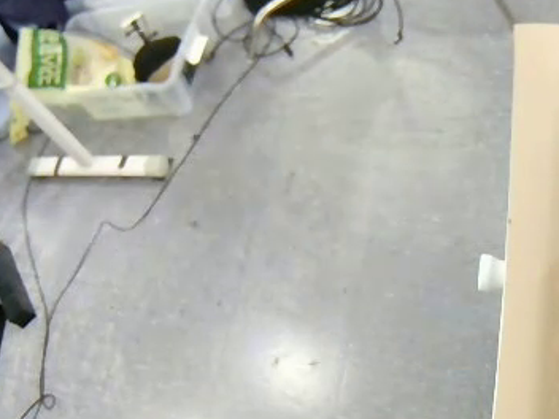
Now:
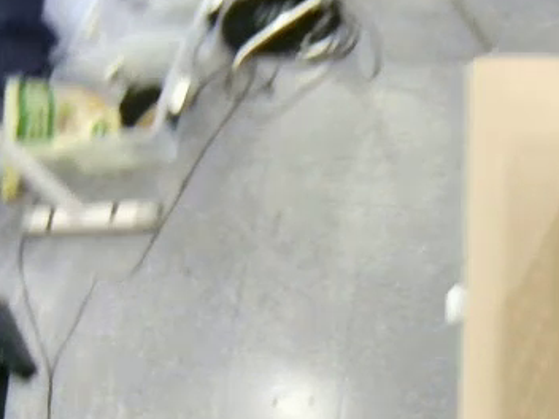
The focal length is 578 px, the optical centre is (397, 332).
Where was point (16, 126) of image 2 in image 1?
[28, 73]
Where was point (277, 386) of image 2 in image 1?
[279, 346]
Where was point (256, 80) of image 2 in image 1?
[276, 39]
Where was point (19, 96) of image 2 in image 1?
[33, 43]
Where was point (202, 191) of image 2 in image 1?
[215, 143]
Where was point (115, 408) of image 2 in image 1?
[111, 359]
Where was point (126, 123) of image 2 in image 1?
[140, 76]
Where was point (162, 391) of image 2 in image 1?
[161, 344]
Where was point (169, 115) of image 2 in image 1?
[185, 68]
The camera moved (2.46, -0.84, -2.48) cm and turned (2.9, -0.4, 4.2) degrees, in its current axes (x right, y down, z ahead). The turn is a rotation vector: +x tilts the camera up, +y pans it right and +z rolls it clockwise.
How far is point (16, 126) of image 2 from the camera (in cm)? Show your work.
Match in image 1: (28, 73)
Lens distortion: too large to triangulate
Depth by eye ≈ 131.7 cm
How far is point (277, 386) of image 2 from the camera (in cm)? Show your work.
Match in image 1: (279, 346)
Lens distortion: small
Corrected for the turn = (279, 346) rotated by (-2.9, 0.4, -4.2) degrees = (285, 384)
Parallax in x = 285 − 277 = 8 px, too small to triangulate
Depth by eye ≈ 129.7 cm
